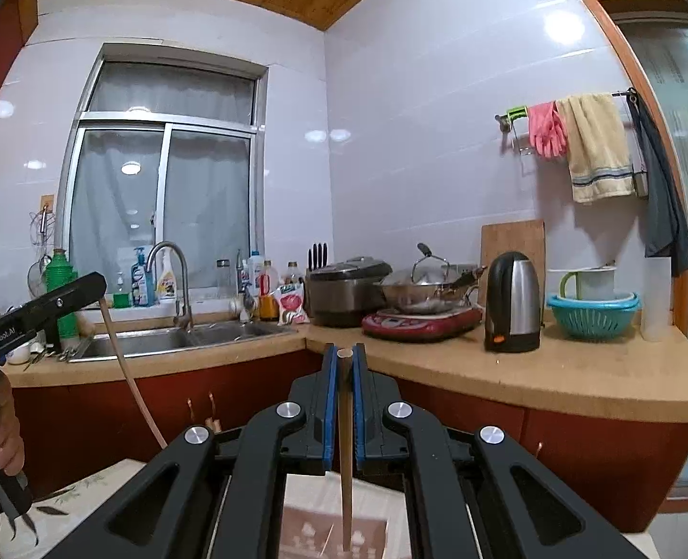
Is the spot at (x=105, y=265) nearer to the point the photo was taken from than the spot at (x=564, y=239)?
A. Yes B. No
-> B.
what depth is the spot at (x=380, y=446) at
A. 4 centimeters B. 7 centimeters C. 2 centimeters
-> B.
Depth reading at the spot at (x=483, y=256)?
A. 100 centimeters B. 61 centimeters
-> A.
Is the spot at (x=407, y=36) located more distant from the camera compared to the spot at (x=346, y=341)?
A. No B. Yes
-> B.
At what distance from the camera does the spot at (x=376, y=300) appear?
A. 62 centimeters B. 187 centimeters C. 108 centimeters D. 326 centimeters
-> C.
